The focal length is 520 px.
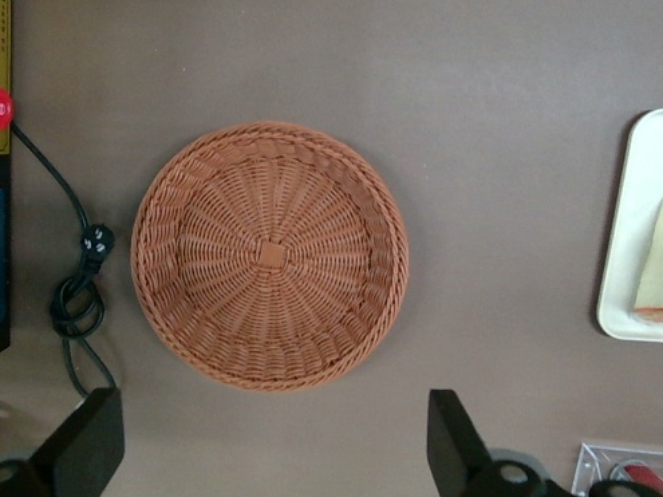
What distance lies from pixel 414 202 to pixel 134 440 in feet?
1.493

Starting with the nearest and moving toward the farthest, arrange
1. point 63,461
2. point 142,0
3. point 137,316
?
1. point 63,461
2. point 142,0
3. point 137,316

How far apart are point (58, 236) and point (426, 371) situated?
46.3 centimetres

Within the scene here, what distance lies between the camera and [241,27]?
54.3 centimetres

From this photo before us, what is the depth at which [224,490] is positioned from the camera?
67.3 centimetres

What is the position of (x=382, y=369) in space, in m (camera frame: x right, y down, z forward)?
(0.061, 0.145, 0.636)

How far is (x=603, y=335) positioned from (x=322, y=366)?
1.115ft

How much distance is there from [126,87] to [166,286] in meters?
0.222

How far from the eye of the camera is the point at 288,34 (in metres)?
0.546

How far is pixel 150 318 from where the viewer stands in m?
0.559

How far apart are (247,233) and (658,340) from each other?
503mm

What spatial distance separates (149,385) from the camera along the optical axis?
637 mm

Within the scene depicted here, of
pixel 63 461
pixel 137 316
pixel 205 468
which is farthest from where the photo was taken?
pixel 205 468

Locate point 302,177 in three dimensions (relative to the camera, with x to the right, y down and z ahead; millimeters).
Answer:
(-32, -78, 564)

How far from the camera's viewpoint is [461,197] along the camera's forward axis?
0.589 meters

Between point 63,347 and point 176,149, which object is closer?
point 176,149

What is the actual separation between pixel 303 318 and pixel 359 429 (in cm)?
16.8

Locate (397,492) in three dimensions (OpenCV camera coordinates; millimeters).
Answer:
(83, 311, 676)

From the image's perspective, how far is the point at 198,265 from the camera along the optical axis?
58.8cm

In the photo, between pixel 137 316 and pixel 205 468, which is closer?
pixel 137 316

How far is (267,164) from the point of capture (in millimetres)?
561

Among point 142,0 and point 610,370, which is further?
point 610,370

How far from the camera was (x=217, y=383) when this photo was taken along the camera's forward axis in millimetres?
638
